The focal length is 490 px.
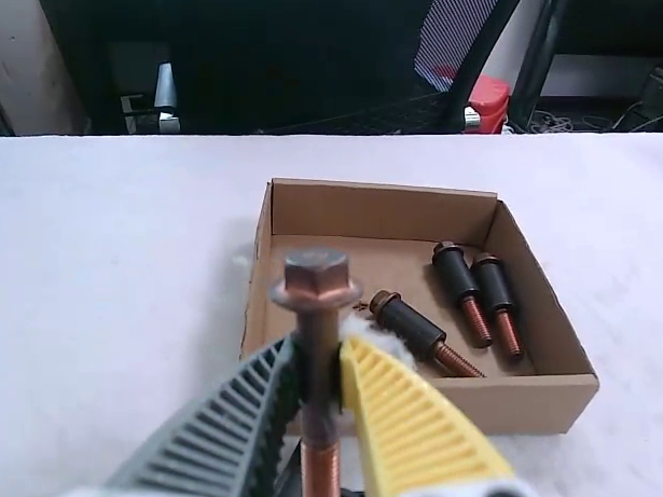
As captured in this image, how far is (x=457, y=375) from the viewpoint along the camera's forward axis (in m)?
0.262

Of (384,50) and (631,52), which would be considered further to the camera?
(631,52)

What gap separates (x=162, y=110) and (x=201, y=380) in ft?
2.077

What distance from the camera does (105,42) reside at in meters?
1.359

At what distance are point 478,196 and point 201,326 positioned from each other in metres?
0.197

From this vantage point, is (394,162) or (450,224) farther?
(394,162)

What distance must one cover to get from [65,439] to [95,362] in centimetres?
4.4

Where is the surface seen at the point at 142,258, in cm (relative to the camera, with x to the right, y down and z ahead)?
(-12.7, 0.7, 32.9)

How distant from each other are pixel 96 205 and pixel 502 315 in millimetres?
302

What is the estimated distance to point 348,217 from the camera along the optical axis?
337mm

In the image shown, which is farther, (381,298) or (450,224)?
(450,224)

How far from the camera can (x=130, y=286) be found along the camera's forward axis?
308mm

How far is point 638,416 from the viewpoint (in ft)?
0.840

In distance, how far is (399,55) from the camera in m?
0.711

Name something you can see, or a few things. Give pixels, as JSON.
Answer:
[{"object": "mesh-backed desk chair", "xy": [449, 41]}]

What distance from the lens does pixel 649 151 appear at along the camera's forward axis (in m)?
0.523

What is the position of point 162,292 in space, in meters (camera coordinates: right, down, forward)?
(-0.106, 0.028, 0.305)

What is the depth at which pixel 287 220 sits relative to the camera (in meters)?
0.337
